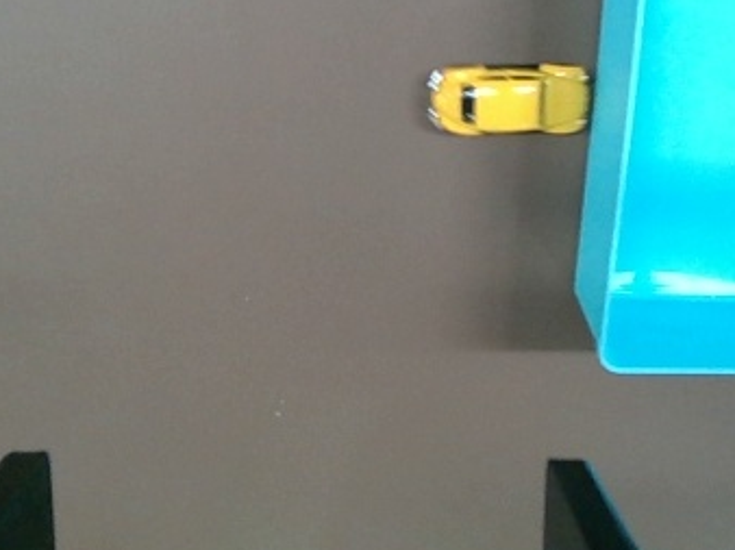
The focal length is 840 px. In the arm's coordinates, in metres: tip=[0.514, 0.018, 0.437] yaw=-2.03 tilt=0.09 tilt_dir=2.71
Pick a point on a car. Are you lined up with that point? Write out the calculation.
Car: pixel (475, 98)
Where the gripper would land: (339, 123)
Error right in the picture ~ 0.092 m
Error up in the picture ~ 0.021 m
Picture right, in the arm's axes = (cos(yaw), sin(yaw)) = (cos(-2.03), sin(-2.03)) = (-0.443, -0.896)
Picture up, in the arm's axes = (-sin(yaw), cos(yaw)) = (0.896, -0.443)
Move = error right * picture right + error up * picture up = 0.092 * (-0.443, -0.896) + 0.021 * (0.896, -0.443) = (-0.022, -0.092) m
Target = tip + move = (0.514, 0.018) + (-0.022, -0.092) = (0.492, -0.074) m
Distance to move = sqrt((-0.022)**2 + (-0.092)**2) = 0.095 m
Lined up (within 0.02 m)? 0.095 >= 0.02, so no
